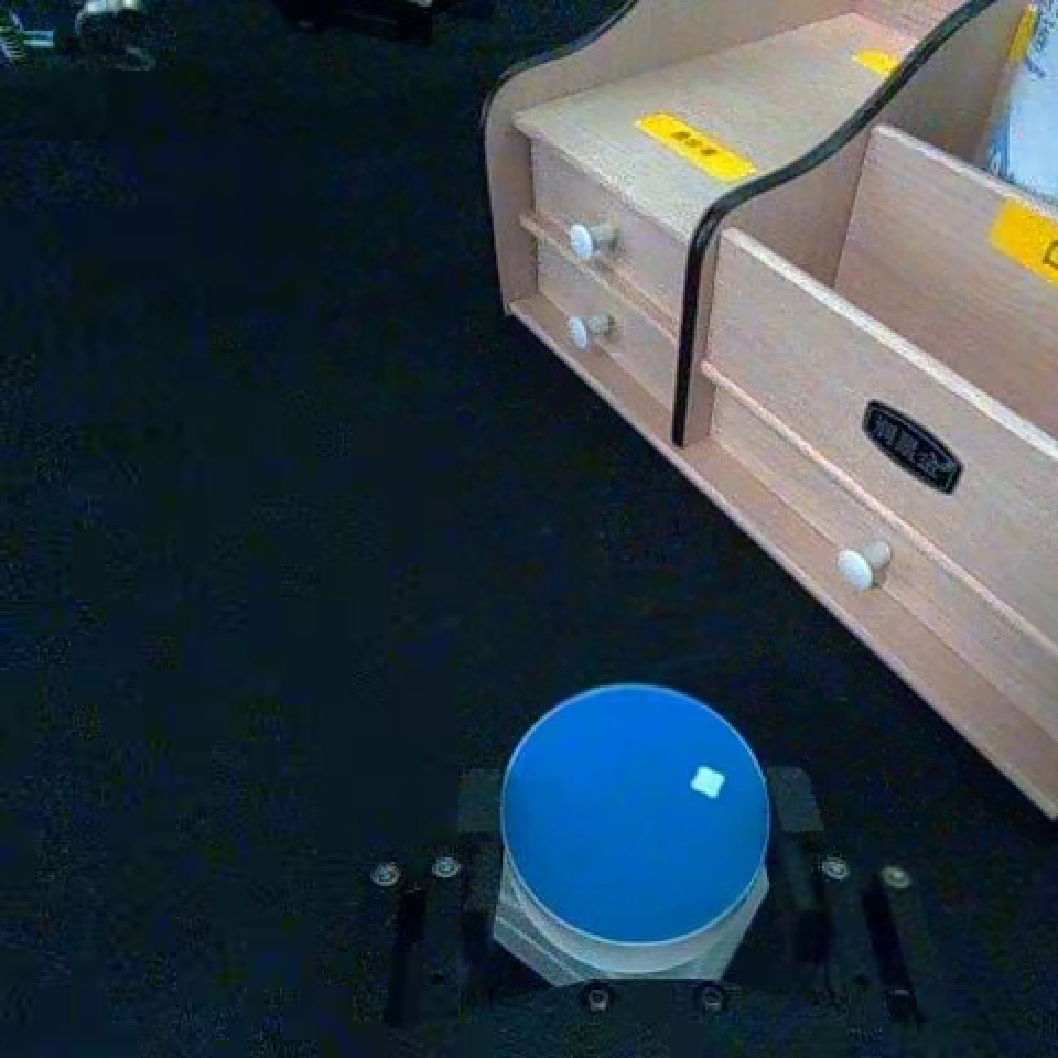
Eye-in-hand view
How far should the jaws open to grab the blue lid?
~4.6 cm.
